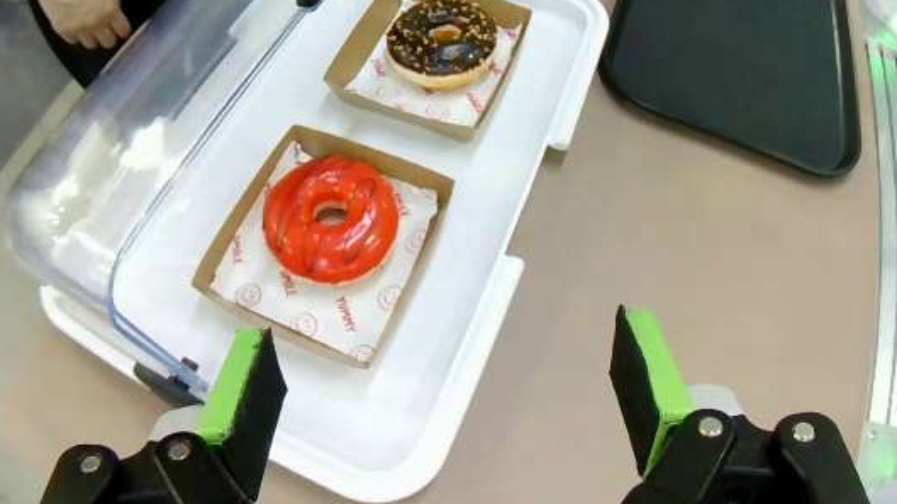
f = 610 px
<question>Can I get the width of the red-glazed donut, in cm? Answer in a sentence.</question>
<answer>The red-glazed donut is roughly 9.1 cm across.</answer>
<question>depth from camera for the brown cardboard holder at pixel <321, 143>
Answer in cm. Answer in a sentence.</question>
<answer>The distance from the camera to the brown cardboard holder at pixel <321, 143> is 44.9 cm.</answer>
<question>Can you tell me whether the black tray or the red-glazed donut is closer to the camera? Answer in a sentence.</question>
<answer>Between the black tray and the red-glazed donut, the one that comes first in depth is the red-glazed donut.</answer>
